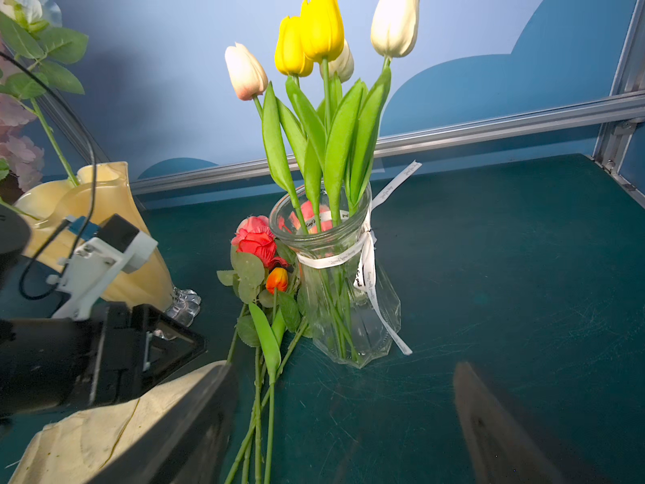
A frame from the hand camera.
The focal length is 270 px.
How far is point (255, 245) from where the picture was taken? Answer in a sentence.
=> Point (255, 245) sits about 0.446 meters away.
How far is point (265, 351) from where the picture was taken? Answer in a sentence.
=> Point (265, 351) sits about 0.348 meters away.
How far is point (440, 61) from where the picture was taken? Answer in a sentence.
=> Point (440, 61) sits about 0.459 meters away.
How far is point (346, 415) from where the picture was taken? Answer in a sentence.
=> Point (346, 415) sits about 0.290 meters away.
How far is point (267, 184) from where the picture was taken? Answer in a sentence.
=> Point (267, 184) sits about 0.709 meters away.
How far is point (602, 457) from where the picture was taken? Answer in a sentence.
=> Point (602, 457) sits about 0.211 meters away.
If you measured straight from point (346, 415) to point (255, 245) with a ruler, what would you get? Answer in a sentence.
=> My estimate is 0.262 meters.
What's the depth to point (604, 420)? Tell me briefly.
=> Maybe 0.225 meters.
